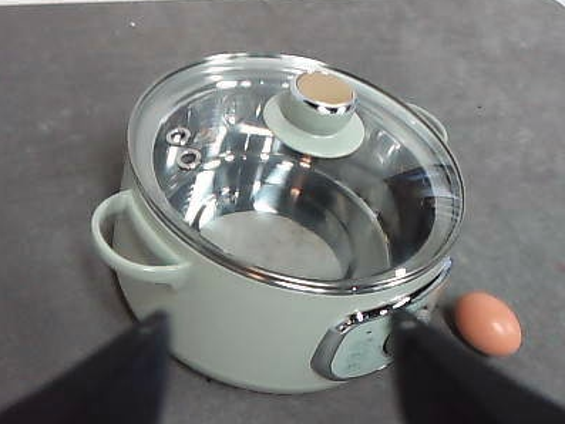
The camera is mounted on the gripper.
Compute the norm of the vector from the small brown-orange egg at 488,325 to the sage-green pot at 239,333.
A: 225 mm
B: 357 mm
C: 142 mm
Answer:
A: 225 mm
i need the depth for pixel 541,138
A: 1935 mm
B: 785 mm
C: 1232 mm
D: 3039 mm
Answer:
B: 785 mm
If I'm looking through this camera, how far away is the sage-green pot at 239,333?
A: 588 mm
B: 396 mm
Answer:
B: 396 mm
